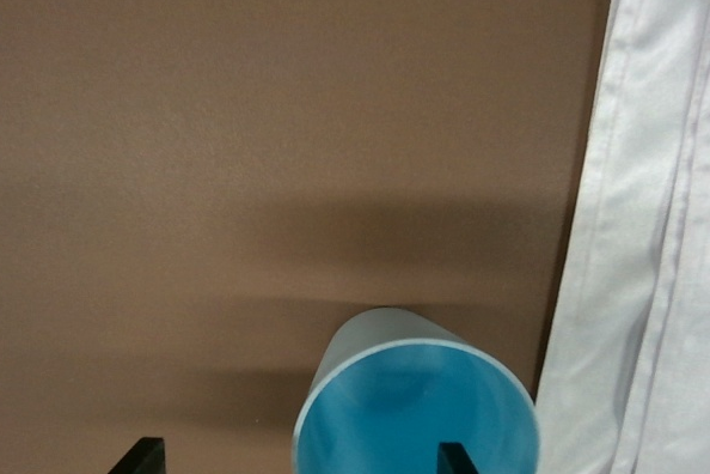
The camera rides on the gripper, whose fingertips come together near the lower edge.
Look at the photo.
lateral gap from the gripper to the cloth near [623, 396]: right 15.2 centimetres
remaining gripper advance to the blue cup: 6.1 centimetres
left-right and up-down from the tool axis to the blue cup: right 4.4 centimetres, up 0.9 centimetres
